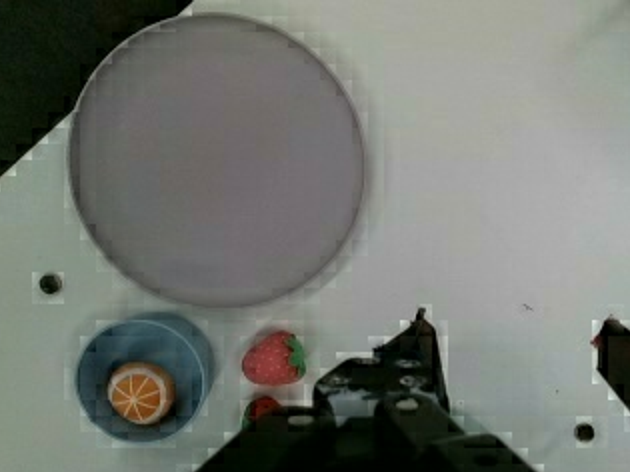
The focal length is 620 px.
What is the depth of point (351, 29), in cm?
54.3
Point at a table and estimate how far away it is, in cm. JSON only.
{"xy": [527, 201], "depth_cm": 54.3}
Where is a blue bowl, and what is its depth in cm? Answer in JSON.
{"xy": [183, 351], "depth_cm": 53.0}
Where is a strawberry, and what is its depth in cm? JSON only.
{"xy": [273, 359], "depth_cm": 52.3}
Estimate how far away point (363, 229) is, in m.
0.54
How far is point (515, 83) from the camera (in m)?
0.55
